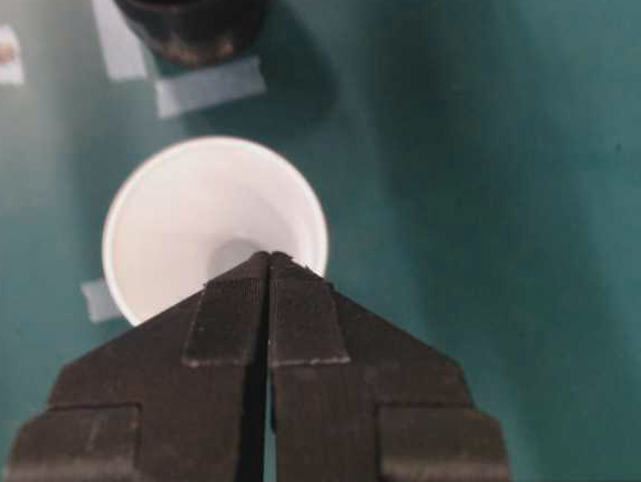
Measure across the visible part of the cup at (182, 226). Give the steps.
Actual size ≈ 7.7 cm
Opposite edges: (102, 248), (314, 192)
Size in the image = √((314 - 102)² + (248 - 192)²) = 219 px
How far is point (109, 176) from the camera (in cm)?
33.8
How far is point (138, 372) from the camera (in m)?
0.087
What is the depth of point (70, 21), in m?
0.351
